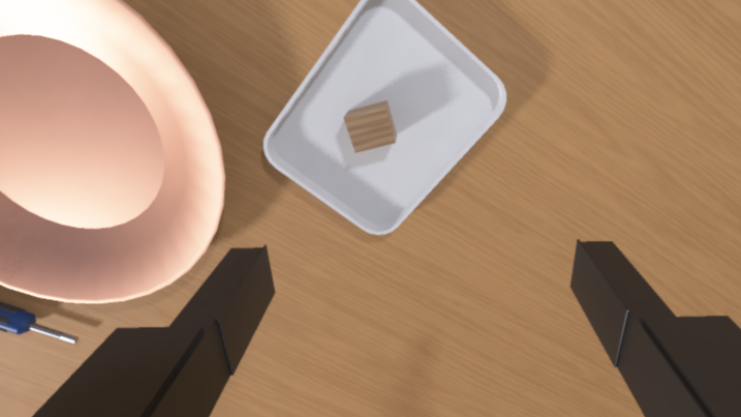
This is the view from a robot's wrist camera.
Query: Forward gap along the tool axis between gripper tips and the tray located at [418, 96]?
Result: 5.1 in
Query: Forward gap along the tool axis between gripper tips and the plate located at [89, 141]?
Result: 5.1 in
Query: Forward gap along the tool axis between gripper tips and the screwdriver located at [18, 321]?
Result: 4.8 in
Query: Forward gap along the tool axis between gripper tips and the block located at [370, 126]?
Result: 4.3 in
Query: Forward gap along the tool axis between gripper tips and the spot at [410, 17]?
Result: 5.0 in
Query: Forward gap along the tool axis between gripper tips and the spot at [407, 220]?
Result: 5.2 in
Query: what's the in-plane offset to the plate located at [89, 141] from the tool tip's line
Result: 7.8 in left, 0.3 in up
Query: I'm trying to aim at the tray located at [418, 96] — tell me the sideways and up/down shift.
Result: 0.1 in left, 1.3 in up
